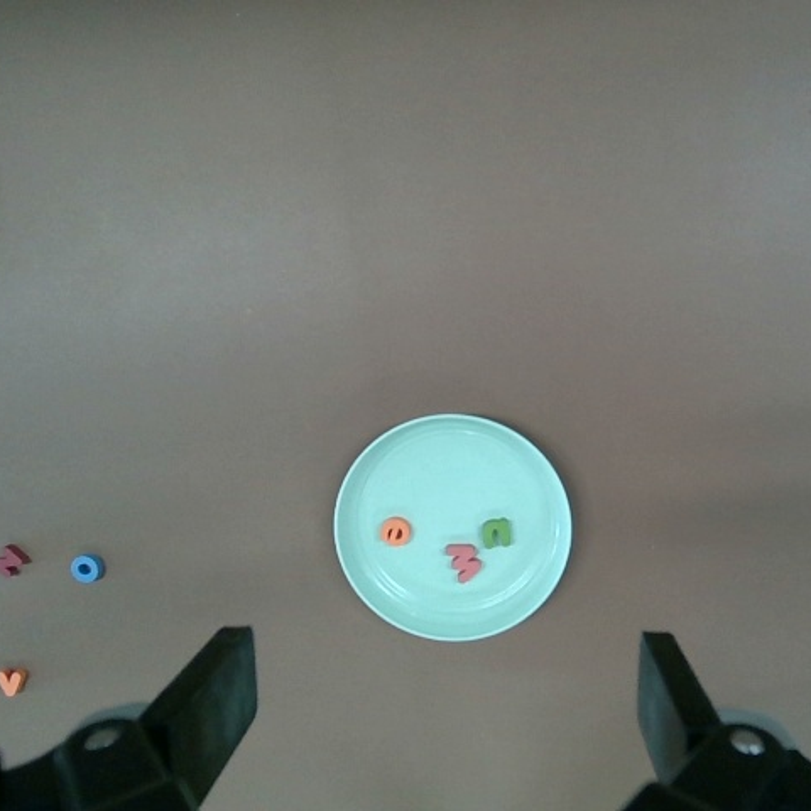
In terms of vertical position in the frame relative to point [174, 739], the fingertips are further up.
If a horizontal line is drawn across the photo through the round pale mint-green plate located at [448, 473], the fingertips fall below it.
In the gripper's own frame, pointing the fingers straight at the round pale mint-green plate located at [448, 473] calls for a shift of 1.0 inches left and 1.6 inches down.
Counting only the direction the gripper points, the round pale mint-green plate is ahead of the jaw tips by 15.4 inches.
